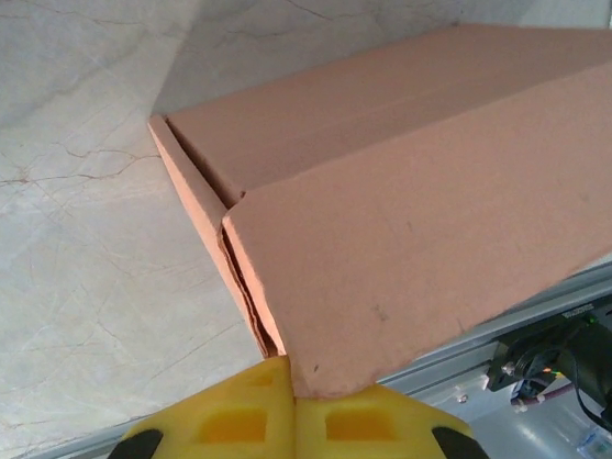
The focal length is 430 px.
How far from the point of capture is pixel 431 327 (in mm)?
95

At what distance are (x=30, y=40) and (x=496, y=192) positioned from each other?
0.488ft

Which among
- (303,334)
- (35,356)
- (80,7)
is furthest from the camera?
(35,356)

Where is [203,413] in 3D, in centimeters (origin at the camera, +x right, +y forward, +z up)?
(-1.6, 6.9, -2.9)

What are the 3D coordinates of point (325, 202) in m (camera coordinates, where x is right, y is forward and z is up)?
(0.005, 0.104, 0.006)

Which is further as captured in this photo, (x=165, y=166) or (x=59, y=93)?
(x=165, y=166)

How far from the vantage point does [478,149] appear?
112mm

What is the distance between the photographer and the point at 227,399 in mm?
72

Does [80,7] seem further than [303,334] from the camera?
Yes

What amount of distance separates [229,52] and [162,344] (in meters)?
0.147

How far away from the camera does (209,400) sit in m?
0.071

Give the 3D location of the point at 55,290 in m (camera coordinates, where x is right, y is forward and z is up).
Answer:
(-0.107, 0.180, -0.026)

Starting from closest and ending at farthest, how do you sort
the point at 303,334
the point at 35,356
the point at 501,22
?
1. the point at 303,334
2. the point at 35,356
3. the point at 501,22

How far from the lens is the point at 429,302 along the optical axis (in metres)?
0.098

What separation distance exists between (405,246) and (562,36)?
101 millimetres

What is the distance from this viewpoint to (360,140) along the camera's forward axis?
0.115m

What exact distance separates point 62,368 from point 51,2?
0.159 meters

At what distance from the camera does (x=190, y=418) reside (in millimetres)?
67

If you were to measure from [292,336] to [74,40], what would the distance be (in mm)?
124

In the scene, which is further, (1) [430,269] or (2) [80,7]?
(2) [80,7]

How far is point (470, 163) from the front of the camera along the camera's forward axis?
0.112 meters

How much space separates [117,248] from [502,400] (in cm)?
44.6

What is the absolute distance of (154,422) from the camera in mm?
65
